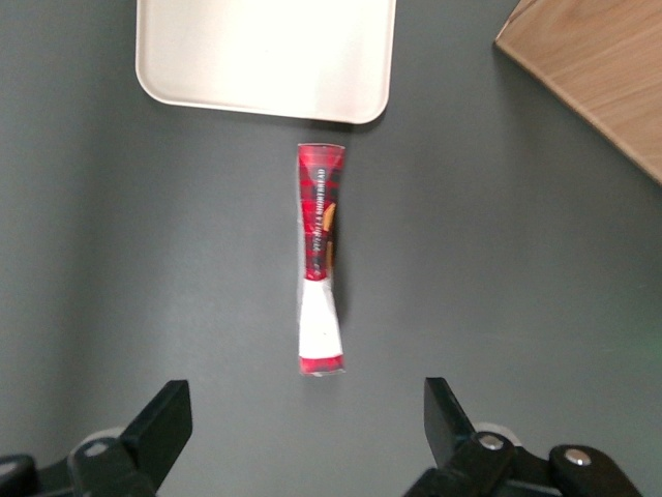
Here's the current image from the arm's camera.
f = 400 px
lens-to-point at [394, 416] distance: 49.6 cm
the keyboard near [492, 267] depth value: not visible
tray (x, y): [267, 53]
